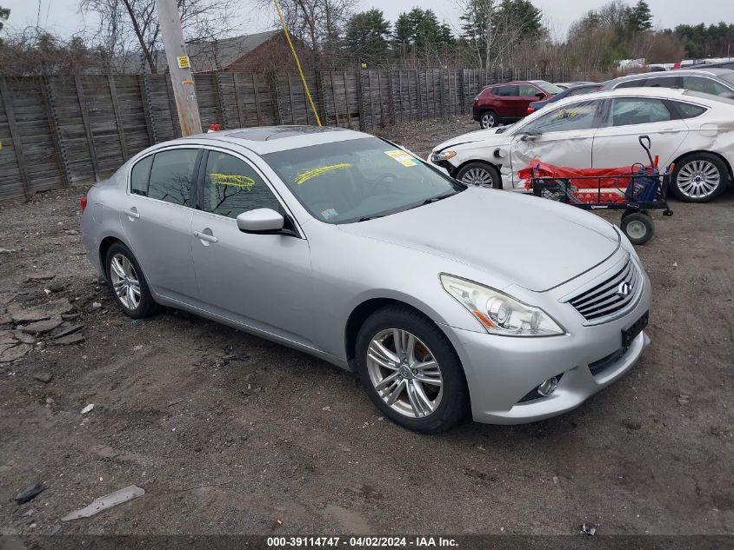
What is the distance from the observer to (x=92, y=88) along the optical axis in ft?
40.5

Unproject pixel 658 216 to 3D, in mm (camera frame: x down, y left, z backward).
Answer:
(-762, -3820, -7850)

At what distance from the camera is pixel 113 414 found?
3.94 meters

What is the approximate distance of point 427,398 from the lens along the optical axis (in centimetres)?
334

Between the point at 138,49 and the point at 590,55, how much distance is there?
4665 centimetres

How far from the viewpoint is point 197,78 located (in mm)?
14685

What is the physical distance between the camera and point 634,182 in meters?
6.67

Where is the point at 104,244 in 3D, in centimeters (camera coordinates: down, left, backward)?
(-28, 241, -550)

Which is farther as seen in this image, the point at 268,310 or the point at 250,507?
the point at 268,310

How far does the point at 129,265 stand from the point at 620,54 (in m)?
66.7

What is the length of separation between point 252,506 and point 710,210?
7371mm

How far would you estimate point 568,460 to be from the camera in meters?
3.14

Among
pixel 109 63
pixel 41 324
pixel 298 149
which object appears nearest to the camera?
pixel 298 149

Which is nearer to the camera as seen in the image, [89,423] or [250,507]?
[250,507]

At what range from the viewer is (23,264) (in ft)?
23.6

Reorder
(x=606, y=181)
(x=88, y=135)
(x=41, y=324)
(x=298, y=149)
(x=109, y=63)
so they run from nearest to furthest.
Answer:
(x=298, y=149) < (x=41, y=324) < (x=606, y=181) < (x=88, y=135) < (x=109, y=63)

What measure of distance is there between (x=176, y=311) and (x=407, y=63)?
39.3 m

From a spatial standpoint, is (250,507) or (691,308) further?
(691,308)

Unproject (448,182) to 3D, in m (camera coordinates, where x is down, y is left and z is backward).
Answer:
(-0.72, -0.64, -4.68)

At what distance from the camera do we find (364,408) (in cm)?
376

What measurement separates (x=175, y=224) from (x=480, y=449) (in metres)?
2.80

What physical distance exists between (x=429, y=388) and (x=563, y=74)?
43349mm

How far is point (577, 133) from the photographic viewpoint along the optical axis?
8.40 meters
